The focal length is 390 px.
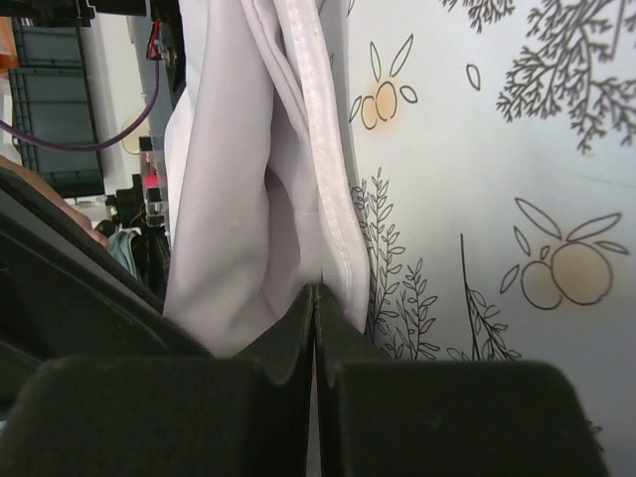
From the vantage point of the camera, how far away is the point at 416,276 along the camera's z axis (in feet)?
0.328

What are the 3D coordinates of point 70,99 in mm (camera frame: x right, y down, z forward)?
(-1371, -790, 2132)

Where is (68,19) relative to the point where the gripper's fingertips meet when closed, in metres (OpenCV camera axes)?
(-0.222, -0.219, 0.196)

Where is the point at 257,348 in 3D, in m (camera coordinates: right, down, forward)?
(-0.013, 0.023, 0.087)

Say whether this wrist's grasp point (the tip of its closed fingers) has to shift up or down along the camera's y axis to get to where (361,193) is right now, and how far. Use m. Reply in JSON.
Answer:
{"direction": "up", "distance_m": 0.034}

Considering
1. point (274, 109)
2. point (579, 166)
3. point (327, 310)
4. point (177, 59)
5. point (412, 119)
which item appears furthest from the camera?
point (177, 59)

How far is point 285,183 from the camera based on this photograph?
13.9cm

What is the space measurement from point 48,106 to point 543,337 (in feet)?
8.596

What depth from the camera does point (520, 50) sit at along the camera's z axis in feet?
0.216

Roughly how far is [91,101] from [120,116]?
16.4 cm

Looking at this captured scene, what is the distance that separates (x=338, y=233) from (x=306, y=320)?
2.9 cm

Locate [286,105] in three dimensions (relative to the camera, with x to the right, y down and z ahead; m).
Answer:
(-0.010, -0.044, 0.125)

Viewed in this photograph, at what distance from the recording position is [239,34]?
122mm

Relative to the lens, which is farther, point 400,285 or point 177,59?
point 177,59

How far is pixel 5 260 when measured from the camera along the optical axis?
0.090 metres

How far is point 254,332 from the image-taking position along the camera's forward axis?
0.132 m

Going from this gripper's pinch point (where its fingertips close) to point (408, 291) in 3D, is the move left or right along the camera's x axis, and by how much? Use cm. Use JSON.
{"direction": "right", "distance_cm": 2.5}

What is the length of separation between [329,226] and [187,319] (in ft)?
0.166

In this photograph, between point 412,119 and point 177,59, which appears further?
point 177,59

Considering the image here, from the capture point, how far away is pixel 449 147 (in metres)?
0.083

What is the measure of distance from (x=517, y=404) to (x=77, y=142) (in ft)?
8.343

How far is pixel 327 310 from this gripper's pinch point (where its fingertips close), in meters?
0.035

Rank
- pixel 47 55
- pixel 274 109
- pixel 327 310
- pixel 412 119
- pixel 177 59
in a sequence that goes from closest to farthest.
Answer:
pixel 412 119 < pixel 327 310 < pixel 274 109 < pixel 177 59 < pixel 47 55

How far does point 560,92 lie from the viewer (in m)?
0.061

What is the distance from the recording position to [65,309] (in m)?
0.095

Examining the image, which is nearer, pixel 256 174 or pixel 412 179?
pixel 412 179
